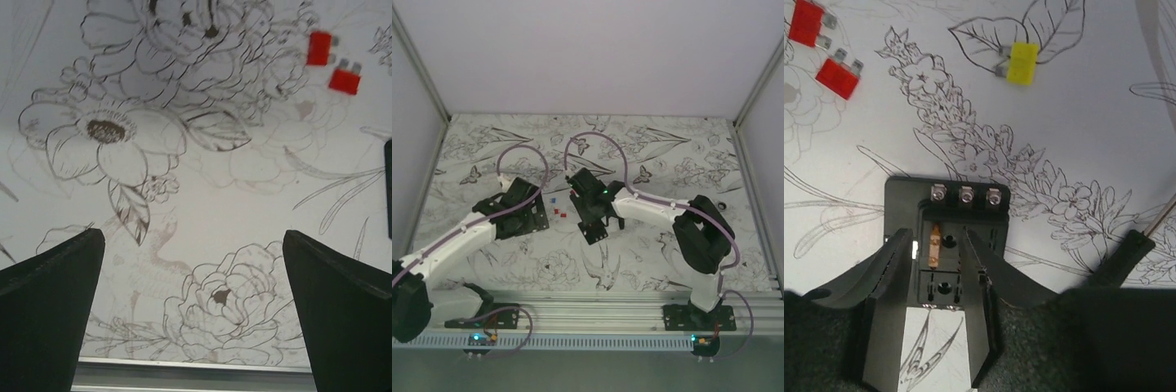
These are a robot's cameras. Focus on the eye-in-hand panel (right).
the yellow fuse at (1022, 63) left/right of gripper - Right.
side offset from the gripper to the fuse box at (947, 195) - 9 millimetres right.
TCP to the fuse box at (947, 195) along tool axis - 34 millimetres.
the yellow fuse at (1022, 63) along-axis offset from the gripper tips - 71 millimetres.
